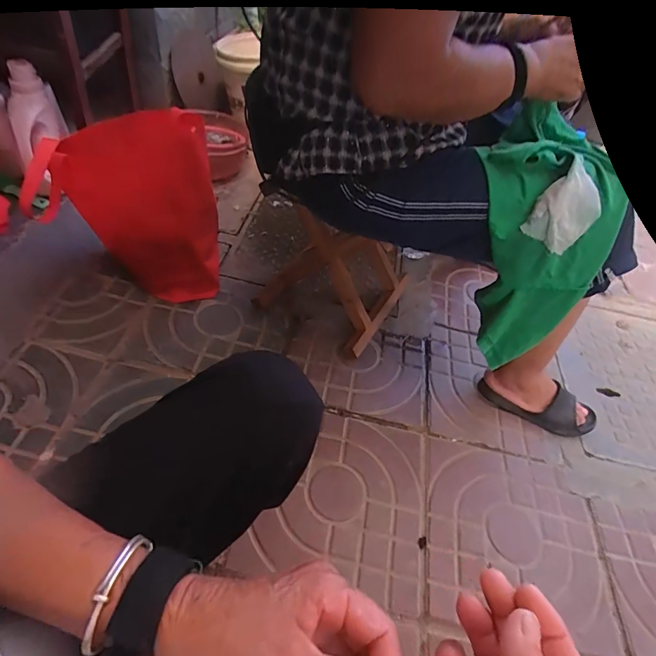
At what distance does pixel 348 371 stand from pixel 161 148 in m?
0.573

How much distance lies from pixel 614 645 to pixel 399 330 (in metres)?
0.644

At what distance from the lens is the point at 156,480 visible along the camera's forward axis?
33.8 cm

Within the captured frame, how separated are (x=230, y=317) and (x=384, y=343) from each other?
1.148 feet

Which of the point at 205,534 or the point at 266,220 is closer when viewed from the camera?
the point at 205,534

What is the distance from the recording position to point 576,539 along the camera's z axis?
0.714 meters

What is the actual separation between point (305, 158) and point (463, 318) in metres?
0.603

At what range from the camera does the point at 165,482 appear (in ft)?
1.117

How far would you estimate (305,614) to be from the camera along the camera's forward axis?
0.215m

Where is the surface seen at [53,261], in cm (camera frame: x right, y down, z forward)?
(-59.1, -14.3, 89.3)

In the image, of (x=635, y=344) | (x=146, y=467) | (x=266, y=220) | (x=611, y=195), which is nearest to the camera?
(x=146, y=467)

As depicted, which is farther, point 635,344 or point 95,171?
point 635,344

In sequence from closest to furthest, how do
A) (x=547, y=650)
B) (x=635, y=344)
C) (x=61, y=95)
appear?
(x=547, y=650)
(x=61, y=95)
(x=635, y=344)

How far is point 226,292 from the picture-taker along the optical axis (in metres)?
0.970

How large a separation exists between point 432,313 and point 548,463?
41.3 centimetres

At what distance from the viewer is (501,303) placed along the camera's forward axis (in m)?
0.667

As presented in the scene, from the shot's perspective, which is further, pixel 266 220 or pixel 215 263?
pixel 266 220

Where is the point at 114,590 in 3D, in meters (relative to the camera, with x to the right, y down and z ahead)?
(-0.110, 0.135, 0.214)

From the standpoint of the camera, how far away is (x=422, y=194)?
0.587 metres

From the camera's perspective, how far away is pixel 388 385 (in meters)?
0.869

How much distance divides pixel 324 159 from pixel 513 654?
560 mm

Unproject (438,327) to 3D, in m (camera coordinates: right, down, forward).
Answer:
(0.267, -0.001, 0.999)

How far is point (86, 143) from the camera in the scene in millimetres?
694
